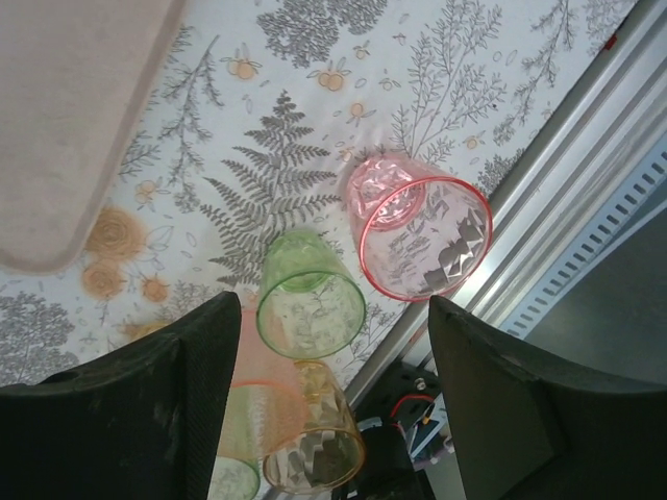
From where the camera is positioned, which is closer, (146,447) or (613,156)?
(146,447)

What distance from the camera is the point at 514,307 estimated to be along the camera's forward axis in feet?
1.340

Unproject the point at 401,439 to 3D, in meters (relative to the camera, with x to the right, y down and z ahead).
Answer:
(0.076, 0.198, 0.426)

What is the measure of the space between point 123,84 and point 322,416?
271mm

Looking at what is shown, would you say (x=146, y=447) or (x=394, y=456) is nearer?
(x=146, y=447)

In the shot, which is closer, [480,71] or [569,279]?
[480,71]

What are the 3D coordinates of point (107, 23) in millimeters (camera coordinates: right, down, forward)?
(-130, -133, 236)

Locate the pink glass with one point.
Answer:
(422, 234)

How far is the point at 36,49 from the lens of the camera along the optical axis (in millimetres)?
236

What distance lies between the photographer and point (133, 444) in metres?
0.072

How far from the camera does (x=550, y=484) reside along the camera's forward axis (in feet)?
0.224

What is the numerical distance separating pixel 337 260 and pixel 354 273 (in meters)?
0.075

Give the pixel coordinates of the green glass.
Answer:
[310,298]

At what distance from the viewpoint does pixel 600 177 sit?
1.159ft

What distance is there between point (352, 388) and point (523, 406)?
36.9 cm

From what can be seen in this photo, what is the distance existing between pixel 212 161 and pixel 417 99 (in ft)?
0.503

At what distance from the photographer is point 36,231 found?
0.927 ft

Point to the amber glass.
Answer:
[313,438]

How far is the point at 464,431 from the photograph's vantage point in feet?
0.351

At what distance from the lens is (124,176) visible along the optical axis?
0.282m
